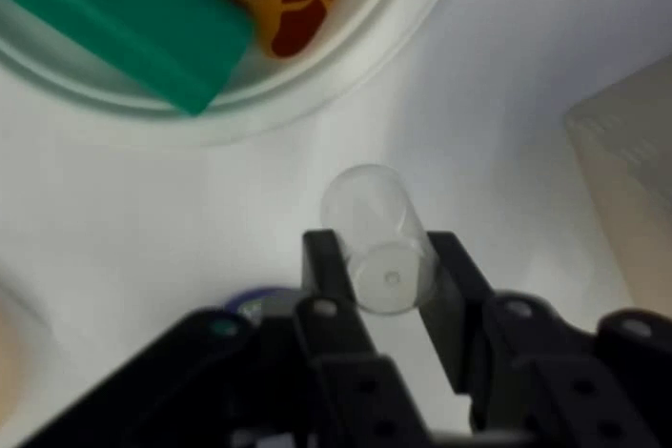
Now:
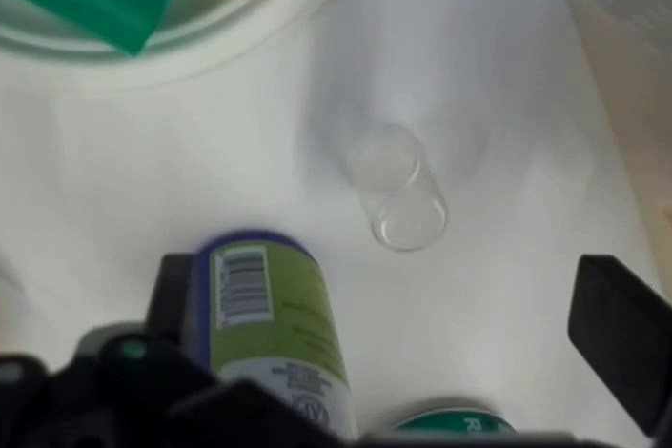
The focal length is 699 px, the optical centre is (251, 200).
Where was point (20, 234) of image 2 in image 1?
[57, 275]
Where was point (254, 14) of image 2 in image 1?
[304, 86]
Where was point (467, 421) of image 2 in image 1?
out of view
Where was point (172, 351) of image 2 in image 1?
on the gripper
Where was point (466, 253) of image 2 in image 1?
hidden
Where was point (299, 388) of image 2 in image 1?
hidden
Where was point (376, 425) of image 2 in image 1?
out of view
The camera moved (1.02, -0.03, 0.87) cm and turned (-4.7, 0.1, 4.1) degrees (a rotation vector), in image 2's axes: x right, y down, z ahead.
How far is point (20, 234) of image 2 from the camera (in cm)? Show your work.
In image 1: (57, 275)
Lens distortion: small
Without the rotation = (57, 275) rotated by (4.7, -0.1, -4.1) degrees = (61, 231)
Parallax in x = 61 − 20 = 41 px
Pixels from centre = 61 − 251 = -190 px
Depth = (focal length × move right − pixels from centre × move ahead) ÷ parallax = (699 × 1.02 − (-190) × 0.87) ÷ 41 = (712.98 − (-165.3)) ÷ 41 = 878.28 ÷ 41 = 21.4 cm
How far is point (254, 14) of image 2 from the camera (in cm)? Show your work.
In image 1: (304, 86)
Lens distortion: small
Without the rotation = (304, 86) rotated by (4.7, -0.1, -4.1) degrees = (293, 23)
Parallax in x = 293 − 254 = 39 px
Pixels from centre = 293 − 251 = 42 px
Depth = (focal length × move right − pixels from centre × move ahead) ÷ parallax = (699 × 1.02 − 42 × 0.87) ÷ 39 = (712.98 − 36.54) ÷ 39 = 676.44 ÷ 39 = 17.3 cm
